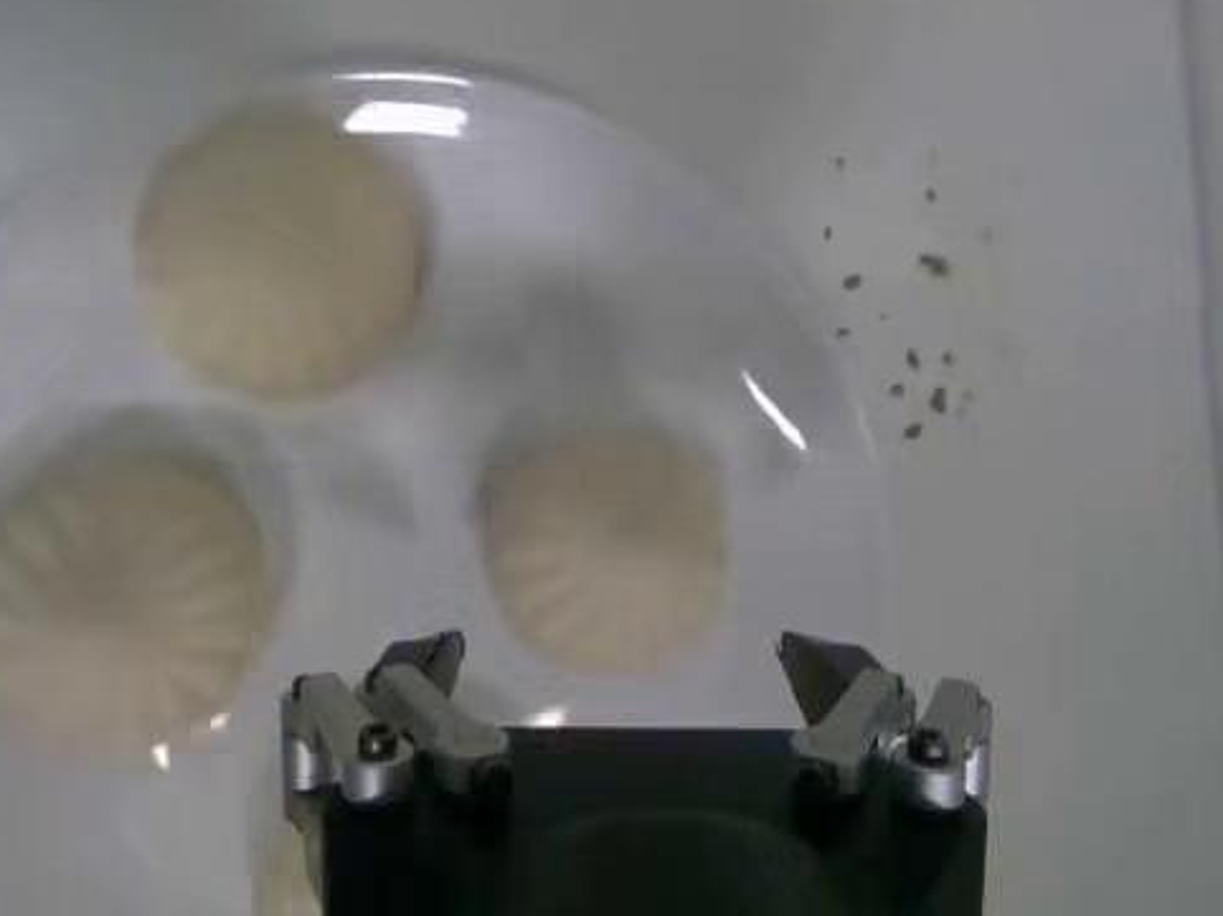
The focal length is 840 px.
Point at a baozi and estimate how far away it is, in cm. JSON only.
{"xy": [602, 546], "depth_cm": 28.9}
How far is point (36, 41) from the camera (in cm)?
25.6
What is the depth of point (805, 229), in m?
0.323
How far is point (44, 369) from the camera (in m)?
0.239
